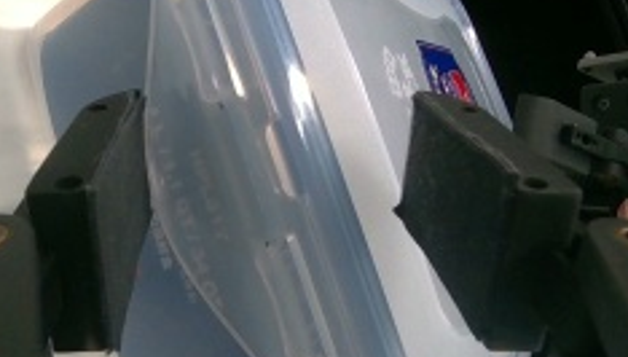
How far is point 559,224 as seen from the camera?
0.273 feet

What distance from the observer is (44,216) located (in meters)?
0.078

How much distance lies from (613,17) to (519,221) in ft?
3.956

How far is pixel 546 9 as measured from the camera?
1.169 meters

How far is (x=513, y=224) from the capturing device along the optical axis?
8.3cm

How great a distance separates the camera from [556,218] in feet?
0.273

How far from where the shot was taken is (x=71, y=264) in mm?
80

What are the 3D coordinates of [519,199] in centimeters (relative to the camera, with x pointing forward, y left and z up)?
(8.2, -2.7, -0.3)

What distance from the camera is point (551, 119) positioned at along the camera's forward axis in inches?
9.61

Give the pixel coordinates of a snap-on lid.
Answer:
(339, 33)

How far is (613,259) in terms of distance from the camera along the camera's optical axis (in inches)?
2.90

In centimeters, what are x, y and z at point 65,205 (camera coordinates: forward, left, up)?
(7.7, 3.4, -0.4)
